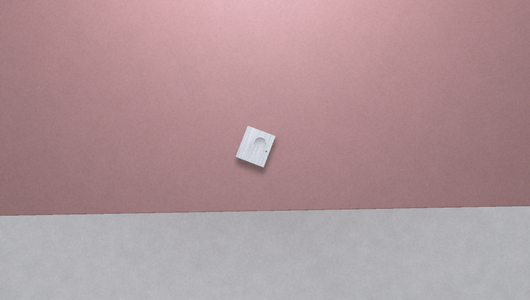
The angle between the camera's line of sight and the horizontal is 84°.
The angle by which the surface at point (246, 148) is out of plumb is 90°.
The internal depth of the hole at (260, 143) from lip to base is 0.7 centimeters.
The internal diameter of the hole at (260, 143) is 3.2 centimeters.
